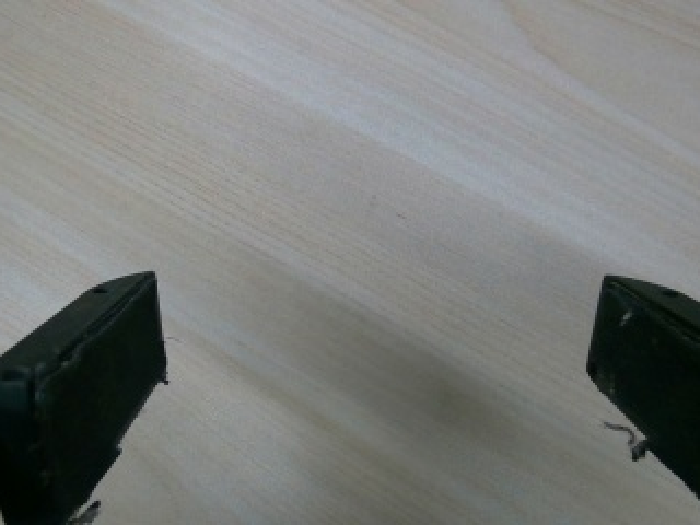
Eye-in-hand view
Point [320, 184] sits 15.0 cm from the camera.
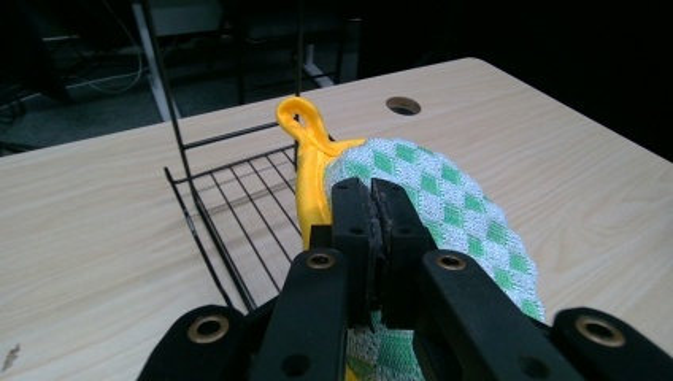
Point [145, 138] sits 38.0 cm from the camera.
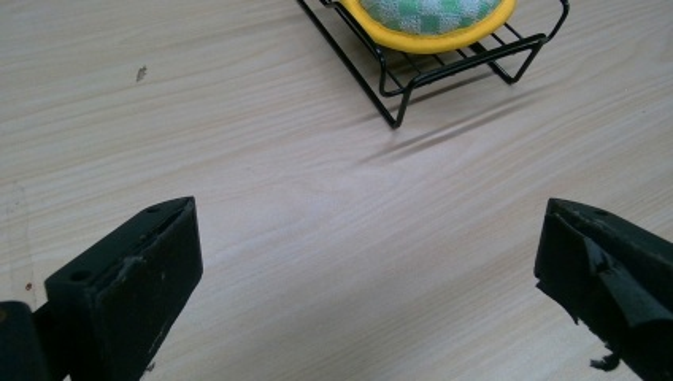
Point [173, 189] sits 20.3 cm from the camera.
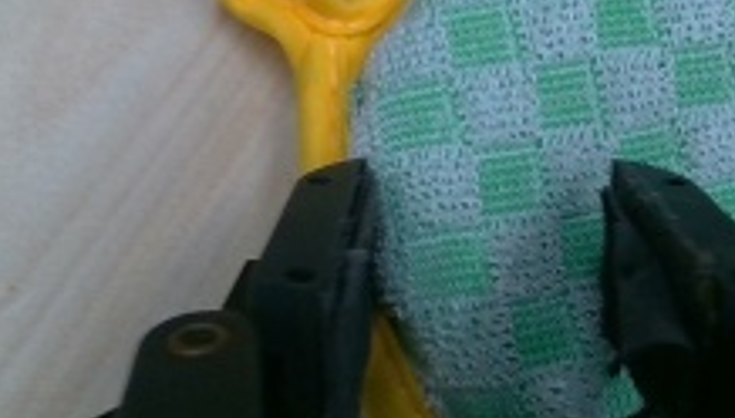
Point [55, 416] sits 12.1 cm from the camera.
